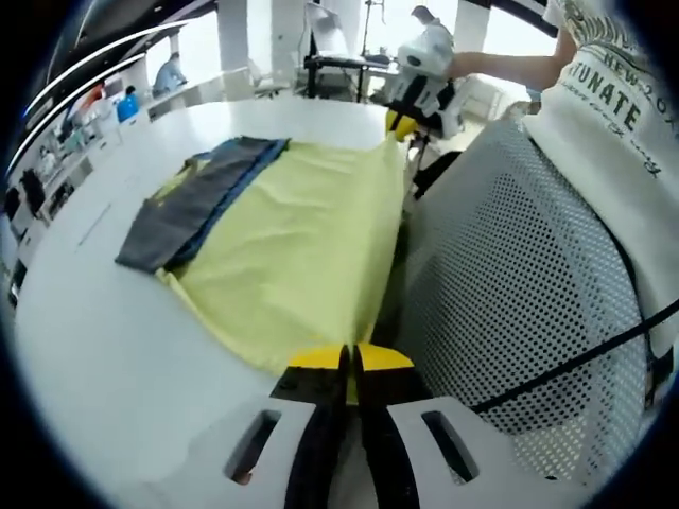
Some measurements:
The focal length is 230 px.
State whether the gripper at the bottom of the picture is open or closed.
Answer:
Closed, pinching the cloth
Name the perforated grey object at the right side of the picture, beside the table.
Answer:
A mesh basket or bin
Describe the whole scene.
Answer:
Two grippers with yellow tips hold a yellow-green cloth at the edge of a white table, with dark grey and blue fabric lying at its far side. A person in a white shirt with printed lettering is at the right, next to a grey perforated container. Behind them is a bright office or lab with desks, windows and other people.
Work out how much farther the pale yellow garment seen at column 296, row 239 lies from the camera than pixel column 216, row 379 does. [inches]
Answer:
Roughly 3.9 inches
I'd like to know the distance between pixel column 279, row 81 and the pale yellow garment seen at column 296, row 239. [inches]
Answer:
Roughly 138.9 inches
